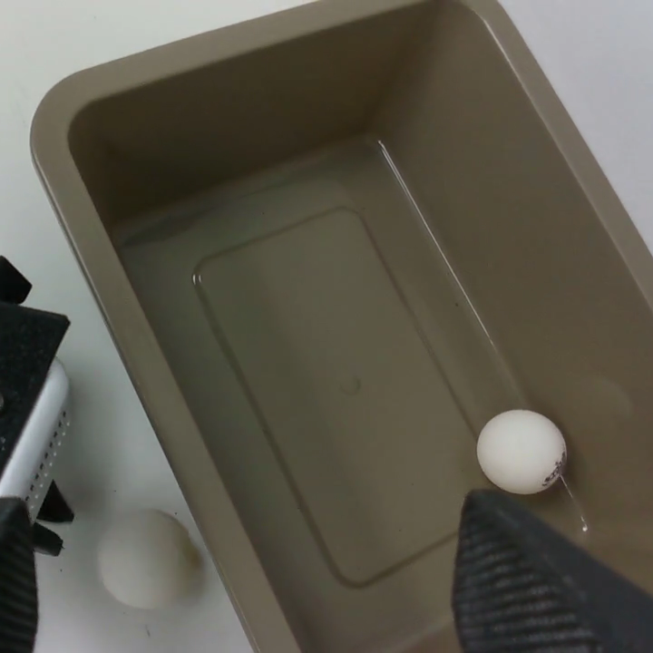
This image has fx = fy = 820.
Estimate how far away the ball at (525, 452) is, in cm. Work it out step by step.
Real size ~ 4.1 cm
Endpoints: (477, 452), (566, 452)
Apparent size = 566 - 477 = 89 px
Distance from the camera = focal length * real size / apparent size = 820 * 4.1 / 89 = 37.8 cm
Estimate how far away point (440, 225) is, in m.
0.435
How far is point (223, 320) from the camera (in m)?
0.402
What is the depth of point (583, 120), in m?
0.373
